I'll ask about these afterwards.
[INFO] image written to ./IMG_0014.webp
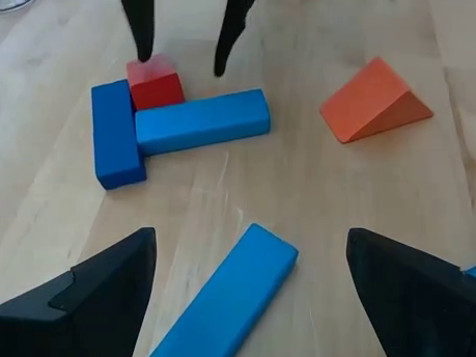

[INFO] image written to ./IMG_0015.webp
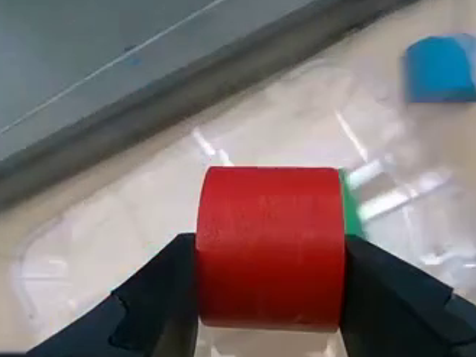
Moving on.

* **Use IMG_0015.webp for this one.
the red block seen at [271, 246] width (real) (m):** 0.029
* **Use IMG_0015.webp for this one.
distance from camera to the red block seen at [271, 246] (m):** 0.093
